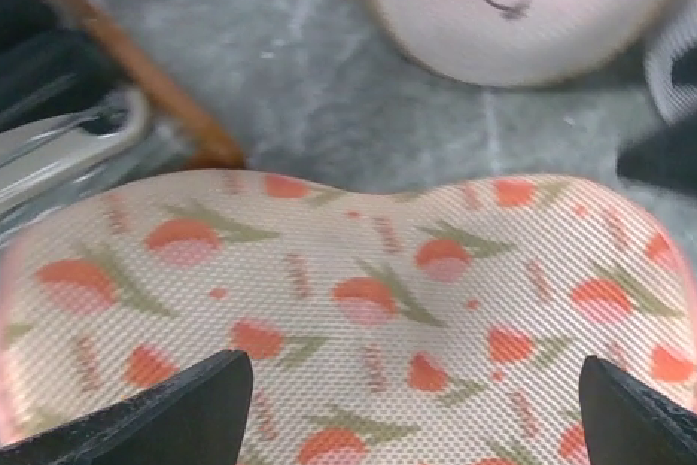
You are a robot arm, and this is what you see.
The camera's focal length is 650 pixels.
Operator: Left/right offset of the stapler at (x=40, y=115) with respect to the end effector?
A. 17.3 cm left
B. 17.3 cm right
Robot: A
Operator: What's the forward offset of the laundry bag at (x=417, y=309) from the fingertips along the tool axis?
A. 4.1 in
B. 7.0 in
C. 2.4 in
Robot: A
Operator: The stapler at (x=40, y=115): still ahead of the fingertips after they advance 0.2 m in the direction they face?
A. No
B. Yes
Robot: A
